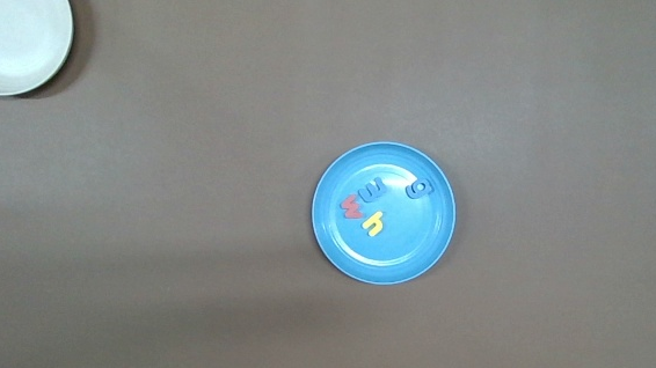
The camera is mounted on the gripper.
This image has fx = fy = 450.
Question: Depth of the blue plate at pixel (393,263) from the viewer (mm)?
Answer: about 637 mm

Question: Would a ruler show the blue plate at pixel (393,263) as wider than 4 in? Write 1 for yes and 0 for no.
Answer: 1

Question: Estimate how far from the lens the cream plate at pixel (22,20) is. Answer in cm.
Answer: about 61.4 cm

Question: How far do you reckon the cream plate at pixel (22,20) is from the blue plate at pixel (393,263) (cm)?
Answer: about 61.4 cm

